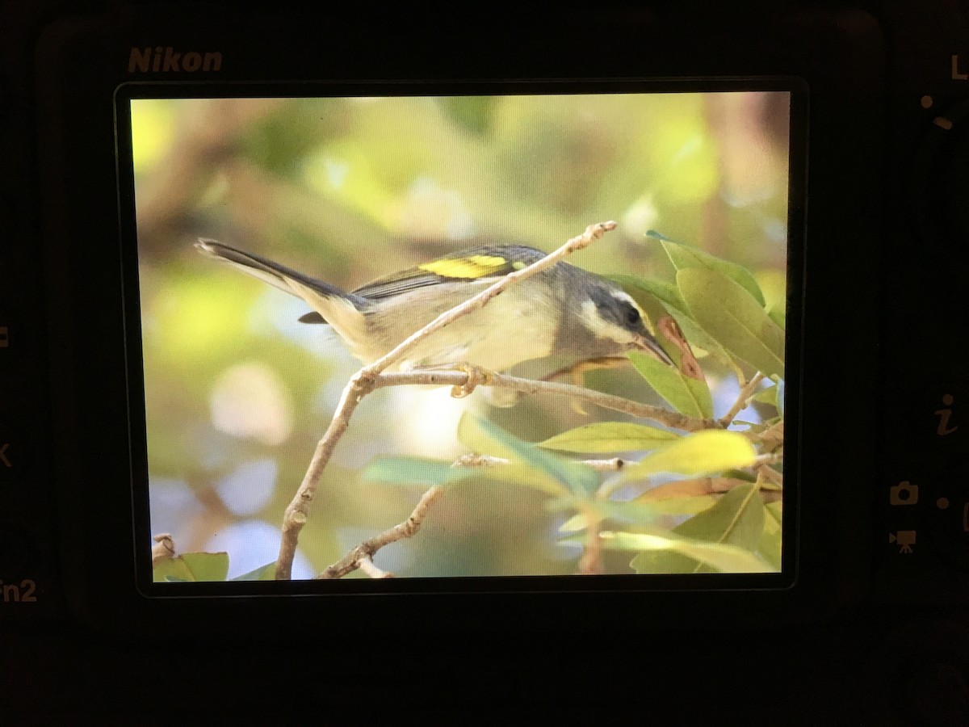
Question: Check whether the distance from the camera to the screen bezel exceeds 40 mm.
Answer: Yep

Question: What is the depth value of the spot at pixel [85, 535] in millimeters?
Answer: 88

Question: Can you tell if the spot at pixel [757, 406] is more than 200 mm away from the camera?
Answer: Nope

